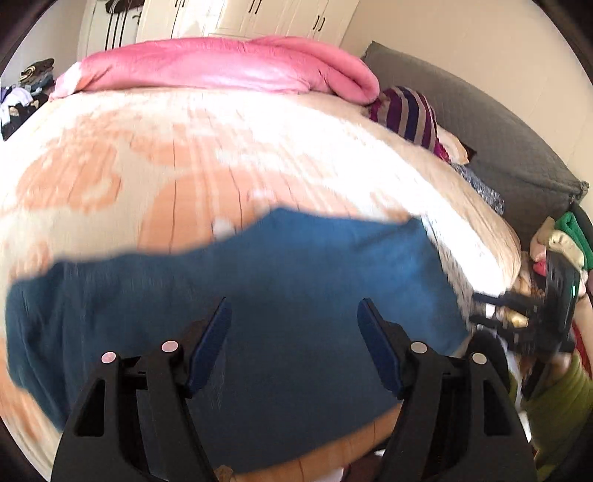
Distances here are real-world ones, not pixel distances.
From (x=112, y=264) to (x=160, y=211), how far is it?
8.4cm

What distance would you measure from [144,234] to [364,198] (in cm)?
31.2

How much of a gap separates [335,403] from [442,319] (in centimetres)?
17.4

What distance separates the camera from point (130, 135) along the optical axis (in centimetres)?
27.0

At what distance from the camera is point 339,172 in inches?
15.03

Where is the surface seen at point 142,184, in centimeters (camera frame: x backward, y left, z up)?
(-21.6, 17.8, 7.0)

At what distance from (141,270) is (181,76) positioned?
68.7 cm

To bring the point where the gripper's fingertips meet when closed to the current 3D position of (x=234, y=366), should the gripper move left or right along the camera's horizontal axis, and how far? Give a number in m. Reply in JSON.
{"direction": "left", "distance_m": 0.039}

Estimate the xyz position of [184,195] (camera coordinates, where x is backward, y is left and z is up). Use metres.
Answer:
(-0.228, 0.123, 0.054)

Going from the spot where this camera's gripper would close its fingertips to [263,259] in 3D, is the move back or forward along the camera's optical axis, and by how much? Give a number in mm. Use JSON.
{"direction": "forward", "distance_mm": 63}

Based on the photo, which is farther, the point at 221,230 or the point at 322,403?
the point at 221,230

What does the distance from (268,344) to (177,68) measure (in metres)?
0.777

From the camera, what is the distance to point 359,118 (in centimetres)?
83.9

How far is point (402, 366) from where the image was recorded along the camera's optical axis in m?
0.064

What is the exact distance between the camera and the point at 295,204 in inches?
11.05

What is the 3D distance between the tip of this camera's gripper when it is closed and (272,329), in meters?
0.042

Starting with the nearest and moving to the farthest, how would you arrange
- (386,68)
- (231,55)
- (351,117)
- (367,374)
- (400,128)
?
(367,374)
(231,55)
(351,117)
(400,128)
(386,68)

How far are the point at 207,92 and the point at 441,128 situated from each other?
127.9cm

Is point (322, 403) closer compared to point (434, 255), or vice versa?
point (322, 403)

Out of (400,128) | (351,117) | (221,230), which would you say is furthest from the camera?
(400,128)

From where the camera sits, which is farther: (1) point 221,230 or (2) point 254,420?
(1) point 221,230

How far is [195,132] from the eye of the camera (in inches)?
12.95

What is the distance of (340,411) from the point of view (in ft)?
0.432

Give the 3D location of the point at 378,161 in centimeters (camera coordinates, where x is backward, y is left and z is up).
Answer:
(-49.4, -20.1, 19.9)

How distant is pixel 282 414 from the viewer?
120 millimetres

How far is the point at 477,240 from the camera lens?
0.429 meters

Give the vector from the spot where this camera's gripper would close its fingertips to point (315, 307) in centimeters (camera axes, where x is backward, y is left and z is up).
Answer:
(-5.3, -1.8, -1.8)
